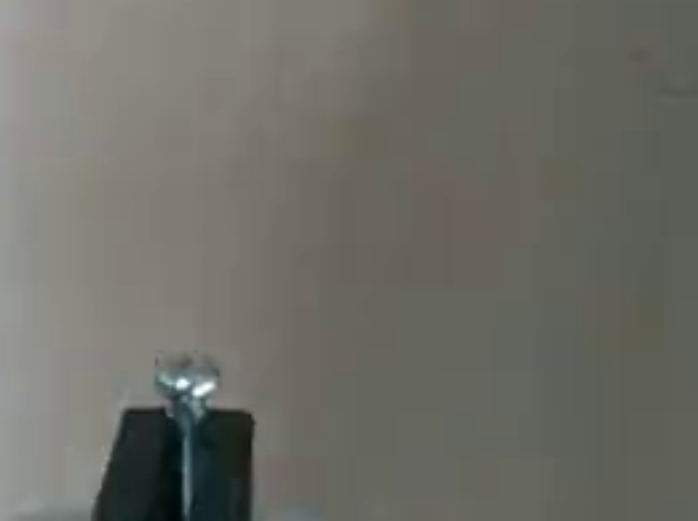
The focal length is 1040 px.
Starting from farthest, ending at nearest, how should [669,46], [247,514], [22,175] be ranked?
[669,46] → [22,175] → [247,514]

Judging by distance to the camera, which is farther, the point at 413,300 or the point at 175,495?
the point at 413,300

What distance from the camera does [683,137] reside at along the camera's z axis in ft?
1.013

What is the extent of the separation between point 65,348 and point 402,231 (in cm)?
10.1

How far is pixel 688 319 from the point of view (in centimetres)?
32.3

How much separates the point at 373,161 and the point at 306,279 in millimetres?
39

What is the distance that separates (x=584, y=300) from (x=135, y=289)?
13.1cm

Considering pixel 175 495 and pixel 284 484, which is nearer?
pixel 175 495

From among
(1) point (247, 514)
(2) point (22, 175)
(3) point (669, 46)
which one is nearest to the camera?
(1) point (247, 514)

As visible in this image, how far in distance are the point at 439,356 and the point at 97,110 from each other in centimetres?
12.2

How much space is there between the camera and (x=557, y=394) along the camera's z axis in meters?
0.321

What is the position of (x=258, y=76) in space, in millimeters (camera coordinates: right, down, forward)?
(-25, -51, 283)

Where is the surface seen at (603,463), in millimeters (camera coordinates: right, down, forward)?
(75, 60, 330)

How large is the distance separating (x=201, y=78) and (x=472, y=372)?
11.7 cm

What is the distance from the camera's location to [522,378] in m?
0.318

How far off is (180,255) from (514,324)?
0.100 meters

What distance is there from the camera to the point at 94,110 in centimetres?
27.7

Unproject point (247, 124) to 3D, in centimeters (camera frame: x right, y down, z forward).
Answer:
(-2.8, -3.8, 28.6)

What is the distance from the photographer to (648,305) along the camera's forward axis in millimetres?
320

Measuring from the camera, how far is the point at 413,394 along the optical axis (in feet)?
1.029

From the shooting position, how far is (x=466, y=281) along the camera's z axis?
1.011ft

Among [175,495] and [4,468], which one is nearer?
[175,495]

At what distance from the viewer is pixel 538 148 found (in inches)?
11.89
